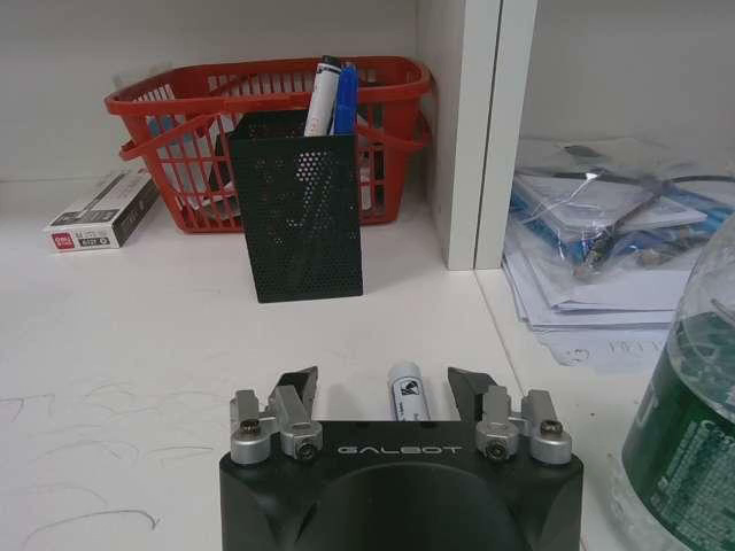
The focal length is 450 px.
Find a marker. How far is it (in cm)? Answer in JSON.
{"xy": [407, 396], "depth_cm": 21.1}
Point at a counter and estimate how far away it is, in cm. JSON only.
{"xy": [149, 333], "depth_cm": 28.5}
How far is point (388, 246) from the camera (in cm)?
36.3
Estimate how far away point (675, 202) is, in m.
0.334
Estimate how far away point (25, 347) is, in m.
0.278
